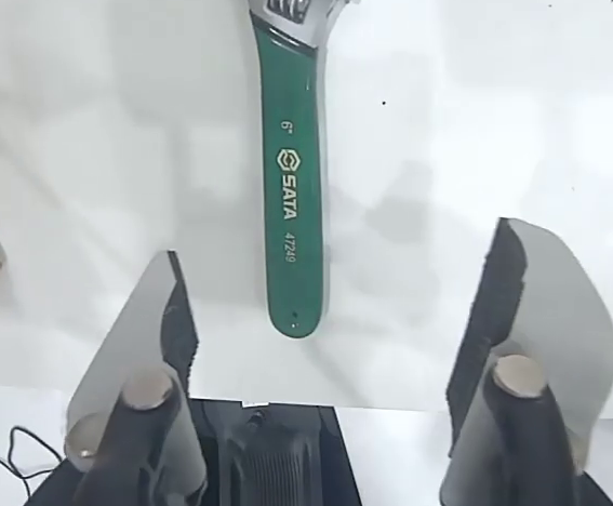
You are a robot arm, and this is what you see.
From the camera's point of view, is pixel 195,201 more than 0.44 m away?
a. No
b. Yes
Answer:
a
